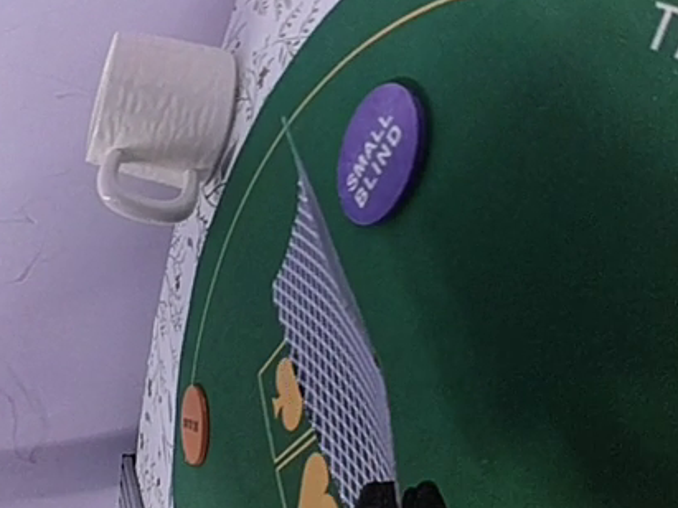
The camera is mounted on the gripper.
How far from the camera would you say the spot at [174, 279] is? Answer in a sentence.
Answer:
The camera sees the spot at [174, 279] at a depth of 43.1 cm.
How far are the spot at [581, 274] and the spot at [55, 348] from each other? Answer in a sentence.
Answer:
Taking depth into account, the spot at [581, 274] and the spot at [55, 348] are 54.1 cm apart.
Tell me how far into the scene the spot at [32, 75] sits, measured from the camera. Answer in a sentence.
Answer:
Along the camera's viewing axis, the spot at [32, 75] is 42.0 cm out.
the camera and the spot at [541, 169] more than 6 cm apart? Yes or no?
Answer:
yes
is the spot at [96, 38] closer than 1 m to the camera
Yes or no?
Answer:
yes
